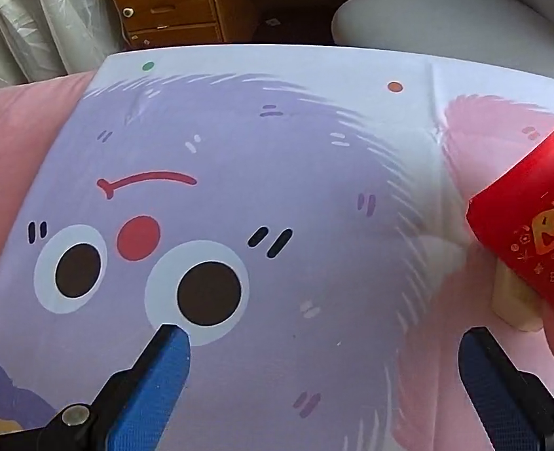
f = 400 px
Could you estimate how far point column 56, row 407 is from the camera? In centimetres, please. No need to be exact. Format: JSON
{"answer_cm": 21}
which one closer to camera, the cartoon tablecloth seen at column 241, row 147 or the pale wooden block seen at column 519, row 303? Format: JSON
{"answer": "pale wooden block"}
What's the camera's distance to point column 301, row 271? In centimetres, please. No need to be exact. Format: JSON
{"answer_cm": 23}
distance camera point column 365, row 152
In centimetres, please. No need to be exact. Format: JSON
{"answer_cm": 27}
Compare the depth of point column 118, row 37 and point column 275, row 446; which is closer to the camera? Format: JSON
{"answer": "point column 275, row 446"}
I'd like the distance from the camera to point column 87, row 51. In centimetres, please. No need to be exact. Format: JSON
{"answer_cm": 117}
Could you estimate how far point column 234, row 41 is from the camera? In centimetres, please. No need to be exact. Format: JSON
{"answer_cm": 124}
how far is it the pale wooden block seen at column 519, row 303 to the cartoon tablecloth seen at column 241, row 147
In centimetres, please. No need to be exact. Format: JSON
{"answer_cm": 21}
